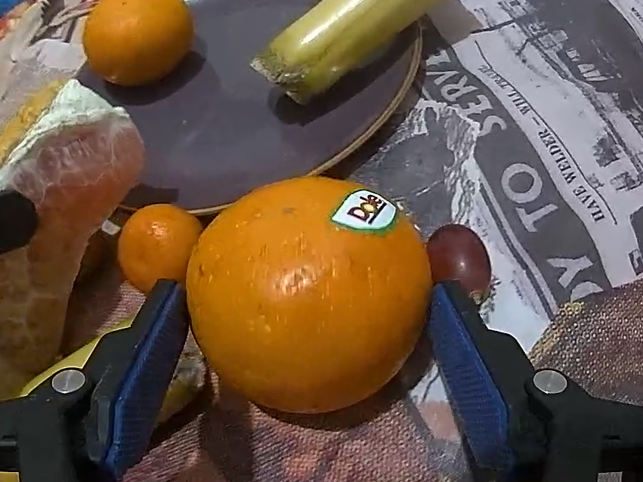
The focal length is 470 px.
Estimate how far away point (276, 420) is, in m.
0.124
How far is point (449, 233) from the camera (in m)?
0.140
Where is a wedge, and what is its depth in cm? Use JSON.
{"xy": [54, 248], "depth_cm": 14.3}
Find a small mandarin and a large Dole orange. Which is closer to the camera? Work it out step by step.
Small mandarin: pixel (158, 245), depth ≈ 14.9 cm
Large Dole orange: pixel (310, 293), depth ≈ 9.9 cm
Depths: 9.9 < 14.9
Closer to the camera: large Dole orange
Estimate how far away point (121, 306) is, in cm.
16.4
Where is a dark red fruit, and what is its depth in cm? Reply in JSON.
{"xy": [461, 258], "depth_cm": 13.2}
